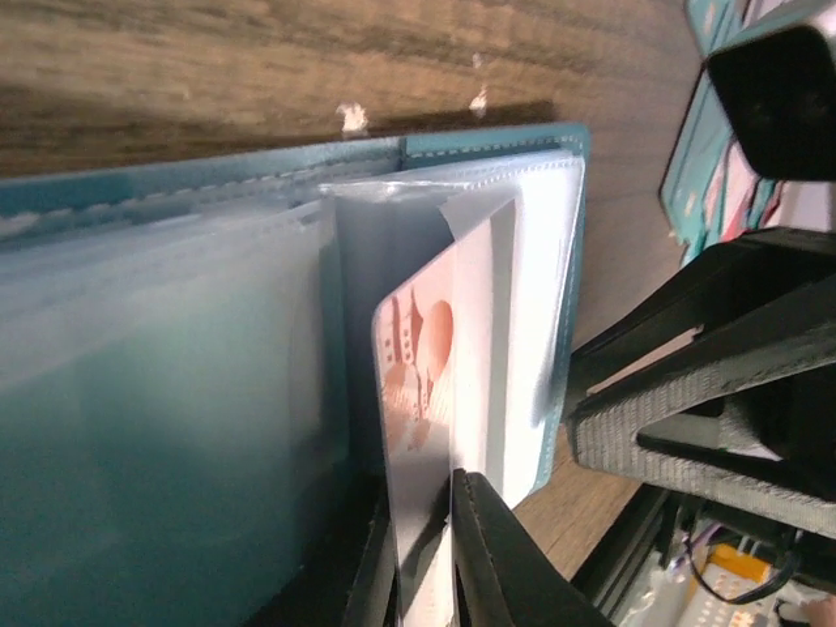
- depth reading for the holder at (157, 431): 6.4 centimetres
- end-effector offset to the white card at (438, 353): right: 0.2 centimetres, then up: 2.9 centimetres, then forward: 0.5 centimetres
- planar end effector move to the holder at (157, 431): left: 3.4 centimetres, then up: 3.1 centimetres
